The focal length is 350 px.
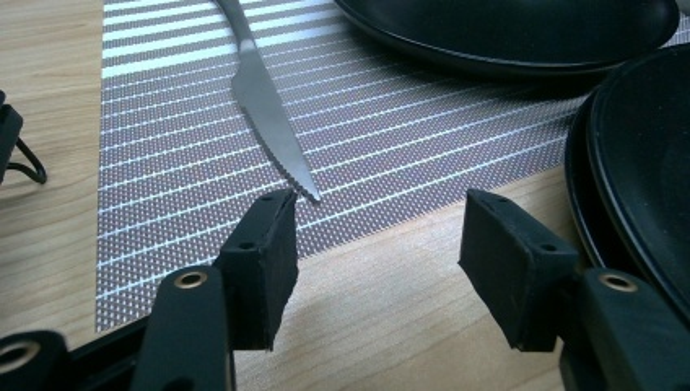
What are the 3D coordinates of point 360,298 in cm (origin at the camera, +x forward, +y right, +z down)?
(12.0, 0.5, 3.4)

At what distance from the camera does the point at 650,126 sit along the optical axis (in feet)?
0.464

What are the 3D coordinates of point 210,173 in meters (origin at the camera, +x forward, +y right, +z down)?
(0.153, -0.059, -0.010)

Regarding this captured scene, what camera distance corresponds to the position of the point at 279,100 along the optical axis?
186 mm

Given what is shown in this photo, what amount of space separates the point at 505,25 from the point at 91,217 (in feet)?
0.838

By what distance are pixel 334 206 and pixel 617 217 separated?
0.304ft

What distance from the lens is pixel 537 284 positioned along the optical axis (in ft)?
0.224

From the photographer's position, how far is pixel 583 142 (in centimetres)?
13.0

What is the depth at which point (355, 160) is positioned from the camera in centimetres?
16.0

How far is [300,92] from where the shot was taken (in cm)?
19.1

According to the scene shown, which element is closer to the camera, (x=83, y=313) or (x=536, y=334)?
(x=536, y=334)

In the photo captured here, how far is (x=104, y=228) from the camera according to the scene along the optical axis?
13.5cm

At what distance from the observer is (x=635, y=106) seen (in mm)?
140

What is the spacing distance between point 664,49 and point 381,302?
0.552 ft

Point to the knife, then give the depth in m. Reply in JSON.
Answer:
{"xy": [264, 101], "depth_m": 0.184}

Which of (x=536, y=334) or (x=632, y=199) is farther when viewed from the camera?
(x=632, y=199)

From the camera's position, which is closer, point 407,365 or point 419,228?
point 407,365

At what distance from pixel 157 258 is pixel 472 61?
6.27 inches
